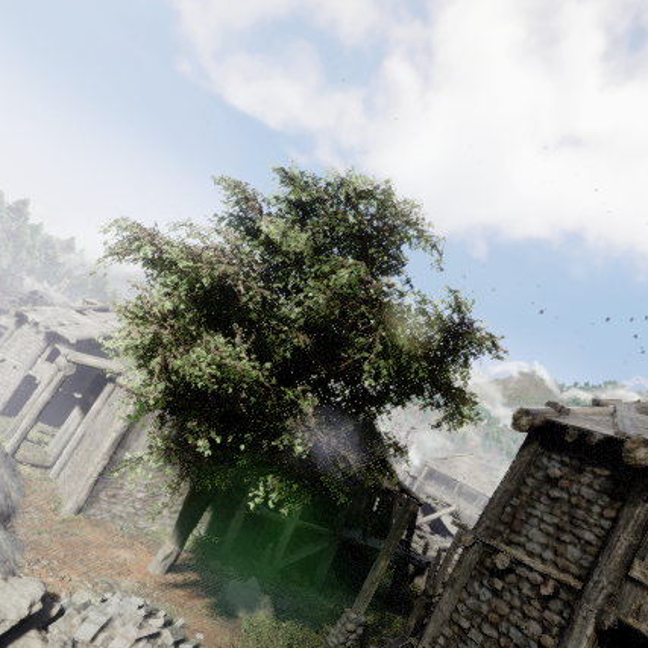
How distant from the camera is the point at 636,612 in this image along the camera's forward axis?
6995 mm

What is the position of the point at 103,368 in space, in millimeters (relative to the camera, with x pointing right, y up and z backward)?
(-9872, -2183, -23327)

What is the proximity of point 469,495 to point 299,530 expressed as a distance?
43.5 m

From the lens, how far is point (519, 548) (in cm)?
898

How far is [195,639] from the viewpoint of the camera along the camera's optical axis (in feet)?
38.4

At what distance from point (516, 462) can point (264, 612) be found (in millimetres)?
9369

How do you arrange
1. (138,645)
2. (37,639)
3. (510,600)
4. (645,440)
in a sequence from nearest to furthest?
(645,440) < (510,600) < (37,639) < (138,645)

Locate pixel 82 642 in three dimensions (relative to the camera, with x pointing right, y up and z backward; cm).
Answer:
(-457, -614, -925)

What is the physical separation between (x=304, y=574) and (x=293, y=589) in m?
3.60

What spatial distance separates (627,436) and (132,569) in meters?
14.3

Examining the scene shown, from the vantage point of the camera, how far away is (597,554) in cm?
779

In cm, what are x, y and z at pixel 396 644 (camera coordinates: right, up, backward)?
(191, -839, -1172)

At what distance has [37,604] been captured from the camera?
396 inches

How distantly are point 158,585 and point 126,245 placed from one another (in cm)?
1006

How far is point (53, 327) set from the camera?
31.0m

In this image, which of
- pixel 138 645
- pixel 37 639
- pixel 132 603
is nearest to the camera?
pixel 37 639

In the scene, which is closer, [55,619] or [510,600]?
[510,600]

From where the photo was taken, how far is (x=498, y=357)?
13.8 meters

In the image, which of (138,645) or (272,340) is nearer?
(138,645)

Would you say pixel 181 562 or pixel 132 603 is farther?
pixel 181 562

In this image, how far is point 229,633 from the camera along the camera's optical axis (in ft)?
41.0

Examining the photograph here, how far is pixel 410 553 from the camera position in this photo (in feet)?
76.7

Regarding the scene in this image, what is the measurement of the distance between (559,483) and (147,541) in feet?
48.9
